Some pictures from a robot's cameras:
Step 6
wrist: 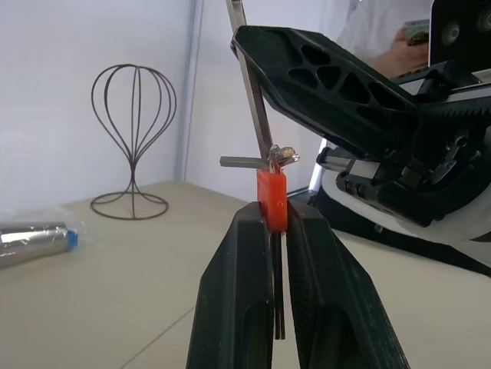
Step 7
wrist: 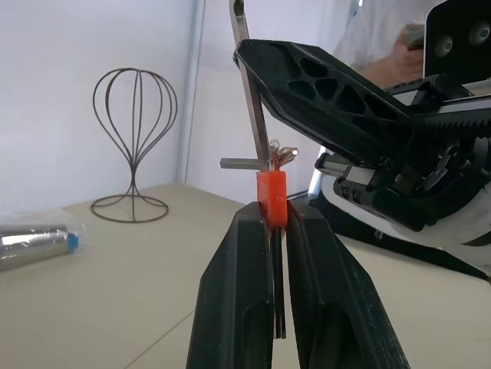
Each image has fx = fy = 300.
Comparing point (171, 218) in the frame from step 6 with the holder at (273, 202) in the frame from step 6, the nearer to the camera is the holder at (273, 202) in the frame from step 6.
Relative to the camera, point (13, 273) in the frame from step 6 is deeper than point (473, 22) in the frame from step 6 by 9.8 inches.
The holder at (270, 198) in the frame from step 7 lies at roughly 3.6 inches from the camera.
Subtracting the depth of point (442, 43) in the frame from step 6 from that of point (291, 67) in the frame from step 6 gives -1.5 inches.
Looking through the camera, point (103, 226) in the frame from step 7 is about 21.2 inches away.
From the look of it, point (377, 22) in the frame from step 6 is 31.5 inches from the camera.
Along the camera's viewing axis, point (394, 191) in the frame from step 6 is 4.1 inches out.
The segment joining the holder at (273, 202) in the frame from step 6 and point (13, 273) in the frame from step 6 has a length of 16.5 inches.
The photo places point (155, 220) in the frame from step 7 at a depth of 23.7 inches.
